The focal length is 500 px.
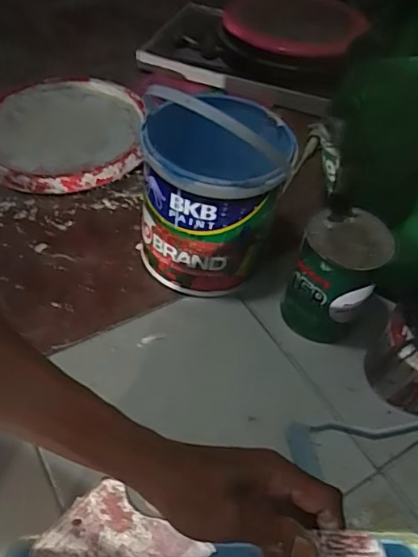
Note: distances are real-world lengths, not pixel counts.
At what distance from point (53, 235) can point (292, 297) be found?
0.355 m

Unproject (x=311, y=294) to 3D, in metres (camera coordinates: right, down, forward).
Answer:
(0.119, 0.019, 0.581)

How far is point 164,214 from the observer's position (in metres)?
0.579

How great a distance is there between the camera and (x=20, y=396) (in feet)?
1.133

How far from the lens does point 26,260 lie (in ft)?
2.240

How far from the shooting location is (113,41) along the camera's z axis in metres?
1.089

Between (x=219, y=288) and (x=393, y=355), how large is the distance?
0.746 ft

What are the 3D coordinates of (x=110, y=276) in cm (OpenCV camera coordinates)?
(-13.3, -0.2, 67.2)

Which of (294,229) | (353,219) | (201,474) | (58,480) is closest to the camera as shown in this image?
(201,474)

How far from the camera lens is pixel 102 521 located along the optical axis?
15.83 inches

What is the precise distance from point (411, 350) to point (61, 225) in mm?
499

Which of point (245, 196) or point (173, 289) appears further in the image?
point (173, 289)

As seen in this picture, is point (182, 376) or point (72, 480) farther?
point (182, 376)

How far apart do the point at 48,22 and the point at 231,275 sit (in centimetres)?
83.9

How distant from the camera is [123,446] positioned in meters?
0.337

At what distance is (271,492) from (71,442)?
0.139 meters

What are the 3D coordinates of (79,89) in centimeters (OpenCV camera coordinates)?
(-24.1, -35.3, 92.4)

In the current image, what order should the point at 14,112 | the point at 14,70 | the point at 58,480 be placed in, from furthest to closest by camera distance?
the point at 14,70
the point at 14,112
the point at 58,480

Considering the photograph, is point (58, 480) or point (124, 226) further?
point (124, 226)

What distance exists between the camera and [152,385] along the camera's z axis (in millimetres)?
583

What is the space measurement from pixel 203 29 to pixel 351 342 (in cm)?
71.0

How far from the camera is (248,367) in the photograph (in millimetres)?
597

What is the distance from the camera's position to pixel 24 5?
1.150 meters
